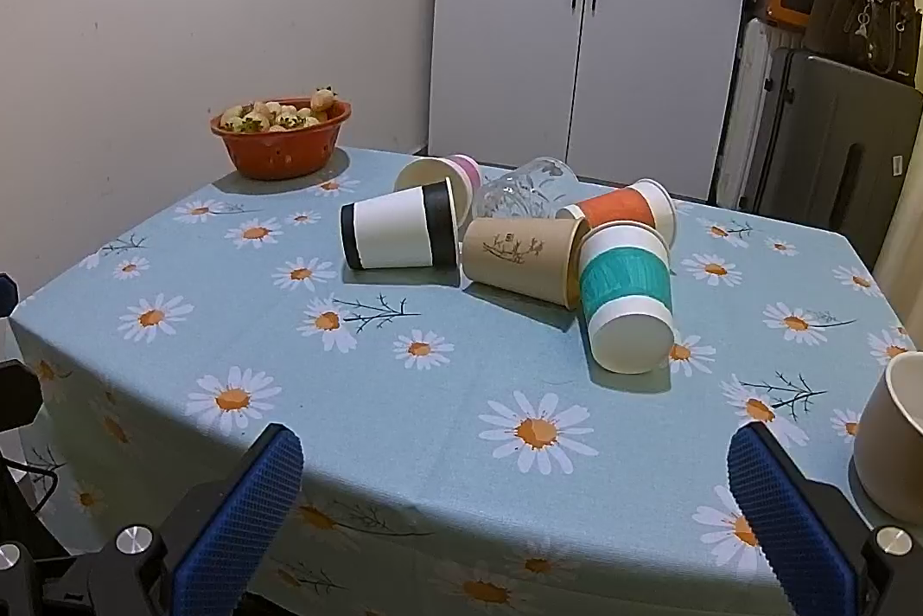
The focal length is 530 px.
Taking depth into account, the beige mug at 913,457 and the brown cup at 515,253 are 11.6 inches apart.
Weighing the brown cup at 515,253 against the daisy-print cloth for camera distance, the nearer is the daisy-print cloth.
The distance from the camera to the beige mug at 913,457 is 8.1 inches.
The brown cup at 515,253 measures 2.2 inches across.
